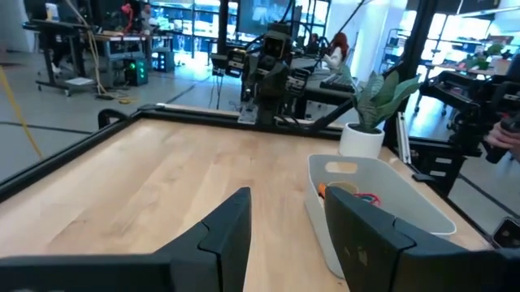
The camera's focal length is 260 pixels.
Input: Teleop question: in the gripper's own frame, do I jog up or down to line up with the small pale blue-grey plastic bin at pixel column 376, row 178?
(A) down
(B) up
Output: A
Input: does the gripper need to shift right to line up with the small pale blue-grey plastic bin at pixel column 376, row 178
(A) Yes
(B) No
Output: A
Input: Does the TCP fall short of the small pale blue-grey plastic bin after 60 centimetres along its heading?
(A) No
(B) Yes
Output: A
